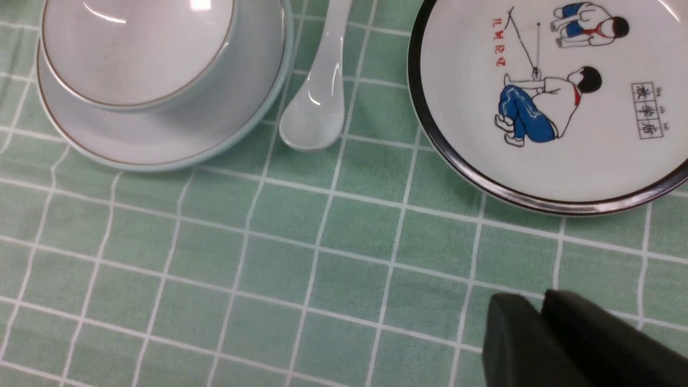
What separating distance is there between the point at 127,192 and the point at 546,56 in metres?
0.295

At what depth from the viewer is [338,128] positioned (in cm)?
30.7

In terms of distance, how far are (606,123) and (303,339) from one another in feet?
0.765

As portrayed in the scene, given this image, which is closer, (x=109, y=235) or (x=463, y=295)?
(x=463, y=295)

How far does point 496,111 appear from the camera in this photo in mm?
316

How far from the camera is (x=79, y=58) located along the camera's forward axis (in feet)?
1.031

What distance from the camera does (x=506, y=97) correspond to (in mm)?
318

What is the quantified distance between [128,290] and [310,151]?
0.152m

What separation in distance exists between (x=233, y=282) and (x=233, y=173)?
0.073 metres

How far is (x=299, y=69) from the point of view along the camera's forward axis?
1.117 ft

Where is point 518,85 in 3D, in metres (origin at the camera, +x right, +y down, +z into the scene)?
(0.108, -0.076, 0.319)

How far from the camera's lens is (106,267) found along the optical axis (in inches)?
12.84

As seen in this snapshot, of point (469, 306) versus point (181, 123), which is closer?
point (469, 306)

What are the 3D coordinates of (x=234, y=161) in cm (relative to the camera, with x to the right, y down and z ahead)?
(-8.1, -2.8, 33.1)

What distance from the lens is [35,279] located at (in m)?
0.330

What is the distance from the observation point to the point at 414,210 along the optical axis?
313 millimetres
